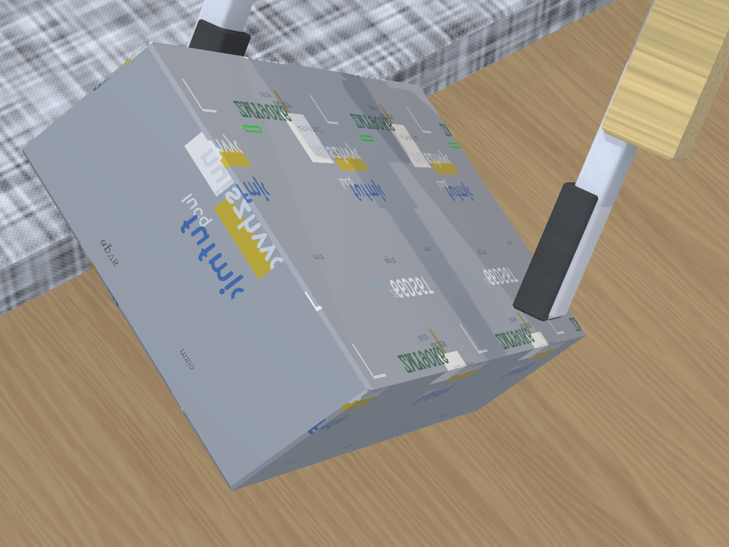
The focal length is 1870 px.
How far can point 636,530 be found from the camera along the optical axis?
135.7cm

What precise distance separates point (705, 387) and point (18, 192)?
0.830 m

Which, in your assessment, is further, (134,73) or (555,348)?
(555,348)

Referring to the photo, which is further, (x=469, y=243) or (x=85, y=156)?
(x=469, y=243)

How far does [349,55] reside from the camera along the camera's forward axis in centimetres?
77.6

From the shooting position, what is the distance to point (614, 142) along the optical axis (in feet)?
1.359

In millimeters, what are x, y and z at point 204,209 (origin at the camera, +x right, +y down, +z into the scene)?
(-32, -13, 372)

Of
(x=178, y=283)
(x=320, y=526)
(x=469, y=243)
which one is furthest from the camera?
(x=320, y=526)

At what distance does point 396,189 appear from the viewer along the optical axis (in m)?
0.447

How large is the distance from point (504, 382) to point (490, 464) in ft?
2.982

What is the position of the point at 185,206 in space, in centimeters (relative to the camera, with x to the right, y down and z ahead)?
(-3.6, -1.3, 37.3)

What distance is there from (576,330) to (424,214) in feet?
0.228

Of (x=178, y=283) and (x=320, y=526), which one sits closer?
(x=178, y=283)

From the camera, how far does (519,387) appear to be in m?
1.438

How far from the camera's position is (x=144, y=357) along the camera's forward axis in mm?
1449

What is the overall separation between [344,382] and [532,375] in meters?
1.094

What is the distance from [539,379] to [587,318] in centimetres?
7.5

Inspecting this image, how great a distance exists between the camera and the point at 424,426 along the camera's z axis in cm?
47.4

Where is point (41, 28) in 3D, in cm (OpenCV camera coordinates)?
(-13.5, -10.2, 78.2)

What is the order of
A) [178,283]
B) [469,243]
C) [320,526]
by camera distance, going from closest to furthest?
[178,283]
[469,243]
[320,526]

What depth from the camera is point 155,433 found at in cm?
140.4

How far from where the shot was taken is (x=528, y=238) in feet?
5.044

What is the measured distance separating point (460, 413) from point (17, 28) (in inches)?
14.21
